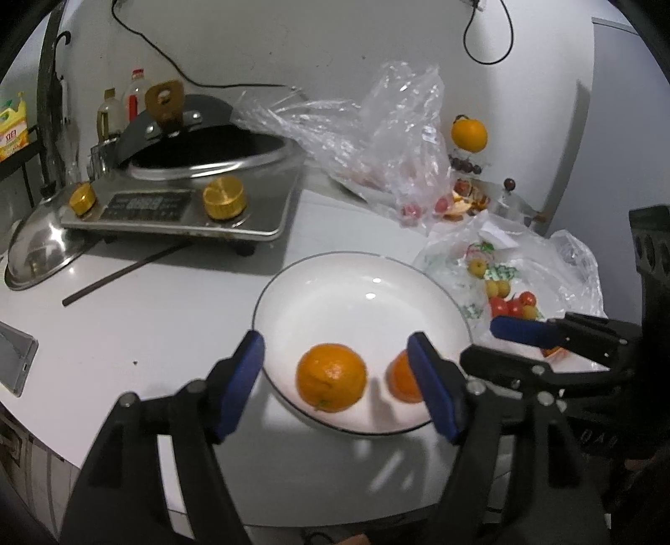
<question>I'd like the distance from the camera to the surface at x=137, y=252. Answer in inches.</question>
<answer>Somewhere near 10.2 inches.</answer>
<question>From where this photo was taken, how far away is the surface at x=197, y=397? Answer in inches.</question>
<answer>Maybe 2.6 inches.</answer>
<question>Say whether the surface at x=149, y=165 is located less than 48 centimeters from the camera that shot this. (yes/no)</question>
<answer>Yes.</answer>
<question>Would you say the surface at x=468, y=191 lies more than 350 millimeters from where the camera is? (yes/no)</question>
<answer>Yes.</answer>
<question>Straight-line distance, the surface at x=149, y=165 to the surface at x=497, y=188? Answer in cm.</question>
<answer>Approximately 63.2 centimeters.</answer>
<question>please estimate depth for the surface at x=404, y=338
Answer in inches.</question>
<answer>Roughly 8.5 inches.</answer>
